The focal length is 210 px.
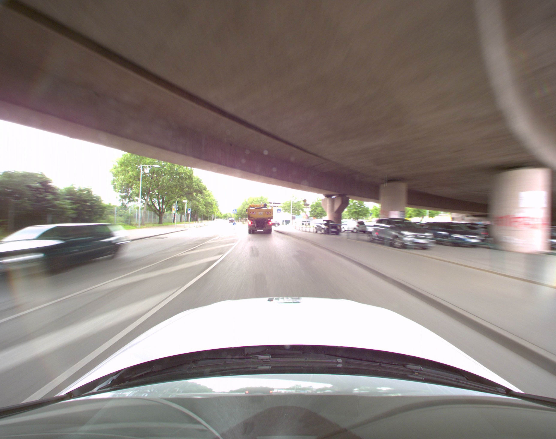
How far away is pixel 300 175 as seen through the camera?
884 inches

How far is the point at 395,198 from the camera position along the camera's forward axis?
17.0 metres

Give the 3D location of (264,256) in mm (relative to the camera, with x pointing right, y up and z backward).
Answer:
(-713, -1545, -8618)

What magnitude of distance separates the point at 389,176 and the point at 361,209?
29.5 meters

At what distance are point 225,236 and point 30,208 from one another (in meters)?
13.3

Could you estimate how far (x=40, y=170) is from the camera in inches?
630

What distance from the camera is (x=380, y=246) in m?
10.5

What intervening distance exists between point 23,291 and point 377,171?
17946 millimetres

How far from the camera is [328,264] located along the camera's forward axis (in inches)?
270

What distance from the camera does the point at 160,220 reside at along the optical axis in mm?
37974

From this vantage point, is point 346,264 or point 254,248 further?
point 254,248

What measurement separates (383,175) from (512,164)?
7123 mm

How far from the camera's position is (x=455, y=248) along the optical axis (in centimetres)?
1138

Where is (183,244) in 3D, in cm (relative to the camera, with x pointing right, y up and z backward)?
(-593, -158, -1249)

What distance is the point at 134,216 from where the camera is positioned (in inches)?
1134

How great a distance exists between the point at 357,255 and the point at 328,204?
2063 centimetres

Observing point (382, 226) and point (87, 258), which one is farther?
point (382, 226)

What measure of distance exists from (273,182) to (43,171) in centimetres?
1736

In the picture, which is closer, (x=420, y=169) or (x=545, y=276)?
(x=545, y=276)

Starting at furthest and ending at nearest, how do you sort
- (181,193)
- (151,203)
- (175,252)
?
1. (181,193)
2. (151,203)
3. (175,252)

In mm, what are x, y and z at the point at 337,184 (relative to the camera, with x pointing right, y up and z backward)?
(6873, 4184, -25853)

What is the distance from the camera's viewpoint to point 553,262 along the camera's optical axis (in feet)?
27.5

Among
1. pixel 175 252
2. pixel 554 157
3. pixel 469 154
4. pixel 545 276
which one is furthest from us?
pixel 554 157
